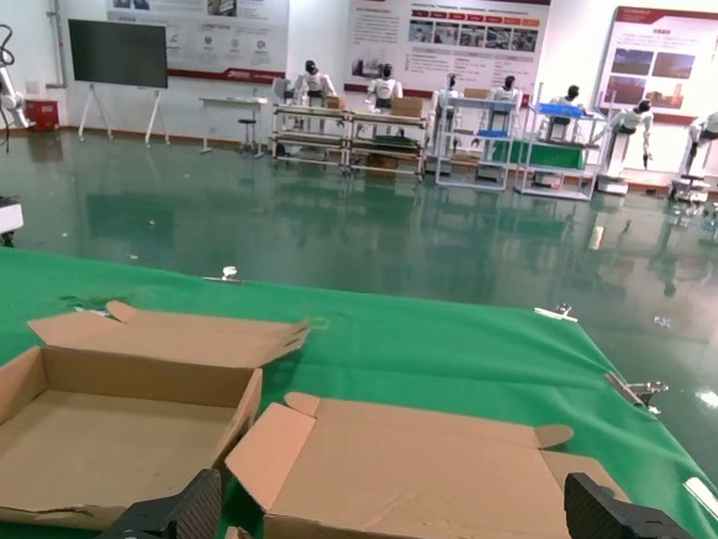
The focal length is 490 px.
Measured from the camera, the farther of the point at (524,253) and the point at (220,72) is the point at (220,72).
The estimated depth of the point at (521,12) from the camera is 19 feet.
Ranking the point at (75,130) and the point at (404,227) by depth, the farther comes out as the point at (75,130).
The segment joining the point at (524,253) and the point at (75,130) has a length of 20 feet.
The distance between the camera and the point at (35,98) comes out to 19 feet.
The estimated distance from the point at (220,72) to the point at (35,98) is 7 feet.
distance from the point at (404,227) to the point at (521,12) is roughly 11 feet
